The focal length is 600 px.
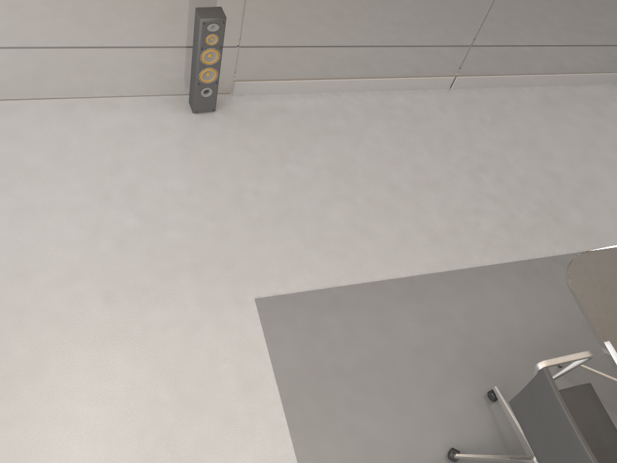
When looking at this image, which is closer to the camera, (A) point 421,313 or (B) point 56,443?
(B) point 56,443

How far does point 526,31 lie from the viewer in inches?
171

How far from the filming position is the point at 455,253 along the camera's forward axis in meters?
3.61

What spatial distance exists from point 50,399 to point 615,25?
458 cm

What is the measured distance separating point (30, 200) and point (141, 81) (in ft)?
3.45

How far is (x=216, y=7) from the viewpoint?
3.40m

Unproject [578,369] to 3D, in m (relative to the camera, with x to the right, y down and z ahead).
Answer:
(1.47, 0.75, 3.29)

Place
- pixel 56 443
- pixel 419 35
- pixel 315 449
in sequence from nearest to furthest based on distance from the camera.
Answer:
pixel 56 443 → pixel 315 449 → pixel 419 35

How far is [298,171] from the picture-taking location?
3739mm

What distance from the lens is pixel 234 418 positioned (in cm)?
273

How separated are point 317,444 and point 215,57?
7.35 ft

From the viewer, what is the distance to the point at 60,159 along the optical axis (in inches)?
134

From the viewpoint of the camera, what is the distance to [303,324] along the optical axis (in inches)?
122

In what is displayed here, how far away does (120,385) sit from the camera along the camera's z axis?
8.88 ft

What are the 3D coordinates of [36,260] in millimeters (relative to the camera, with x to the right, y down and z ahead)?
(-1371, 146, 2988)

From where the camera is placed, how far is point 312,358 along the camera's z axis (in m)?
2.99

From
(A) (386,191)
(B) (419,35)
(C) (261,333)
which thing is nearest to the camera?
(C) (261,333)

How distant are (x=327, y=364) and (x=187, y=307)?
0.76m

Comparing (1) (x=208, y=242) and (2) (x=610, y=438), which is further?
(1) (x=208, y=242)

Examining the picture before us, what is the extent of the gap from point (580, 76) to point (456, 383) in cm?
313

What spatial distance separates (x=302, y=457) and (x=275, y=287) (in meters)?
0.89

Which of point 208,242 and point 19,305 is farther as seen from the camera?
point 208,242

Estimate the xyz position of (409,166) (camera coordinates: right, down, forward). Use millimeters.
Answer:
(669, -430, 3976)
